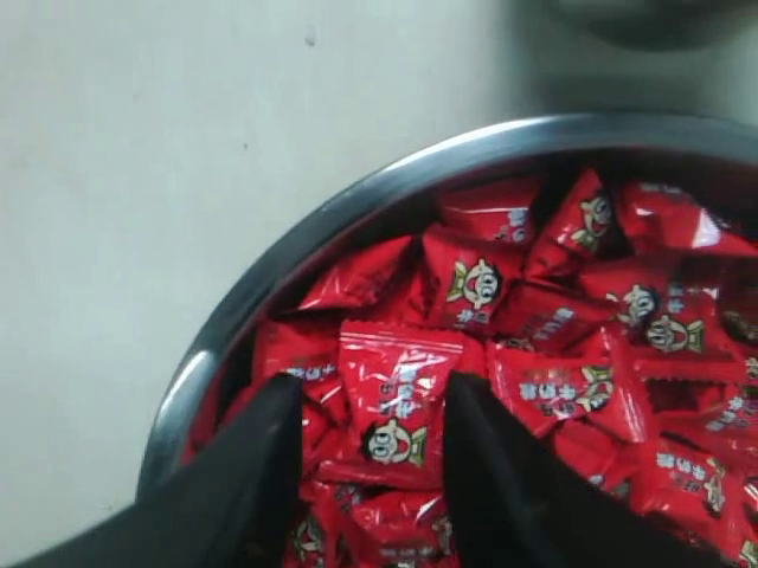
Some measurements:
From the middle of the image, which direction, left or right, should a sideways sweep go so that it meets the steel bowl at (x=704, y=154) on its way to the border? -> right
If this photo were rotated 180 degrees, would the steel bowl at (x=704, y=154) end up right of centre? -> no
